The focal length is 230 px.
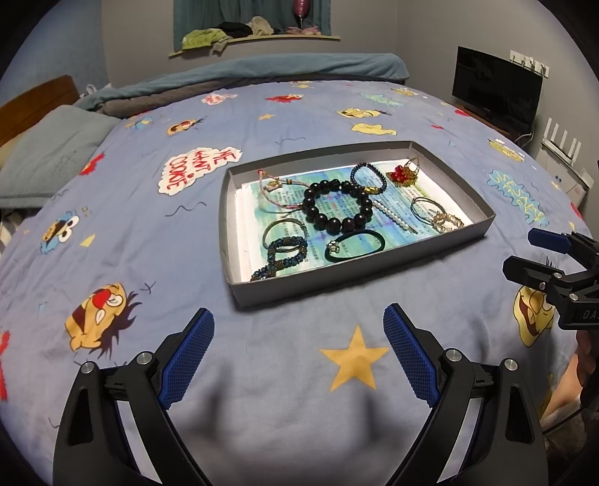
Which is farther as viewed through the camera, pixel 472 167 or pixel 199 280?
pixel 472 167

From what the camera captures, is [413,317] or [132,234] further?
[132,234]

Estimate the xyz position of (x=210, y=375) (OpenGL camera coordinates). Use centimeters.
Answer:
(-6.6, -9.5, -14.2)

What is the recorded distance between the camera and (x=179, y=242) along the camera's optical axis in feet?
0.788

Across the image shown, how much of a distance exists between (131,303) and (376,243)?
0.843ft

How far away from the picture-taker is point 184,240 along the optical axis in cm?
24.2

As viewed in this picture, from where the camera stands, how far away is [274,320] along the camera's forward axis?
0.177 meters

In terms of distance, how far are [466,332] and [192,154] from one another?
0.488 m

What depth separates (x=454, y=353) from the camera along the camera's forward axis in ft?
0.205

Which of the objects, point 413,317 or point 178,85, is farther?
point 178,85

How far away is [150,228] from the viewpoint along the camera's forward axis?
0.257 meters

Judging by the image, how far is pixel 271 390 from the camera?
0.139 meters

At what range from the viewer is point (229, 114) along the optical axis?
56.2 cm

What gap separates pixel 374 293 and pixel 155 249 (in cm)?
24.1

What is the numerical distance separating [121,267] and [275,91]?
0.840 metres

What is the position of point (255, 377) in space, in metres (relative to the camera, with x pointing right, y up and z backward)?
(-0.031, -0.094, -0.145)

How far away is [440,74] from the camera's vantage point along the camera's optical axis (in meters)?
1.218

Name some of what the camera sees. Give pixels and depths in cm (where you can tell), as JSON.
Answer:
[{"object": "large black bead bracelet", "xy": [337, 204]}, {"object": "shallow grey tray", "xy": [337, 279], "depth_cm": 18.6}, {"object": "blue cartoon bedspread", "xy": [285, 393], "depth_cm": 13.9}, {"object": "thin dark bead bracelet", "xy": [369, 178]}, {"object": "rolled blanket", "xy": [262, 71], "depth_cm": 86.7}, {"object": "dark screen", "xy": [496, 86]}]
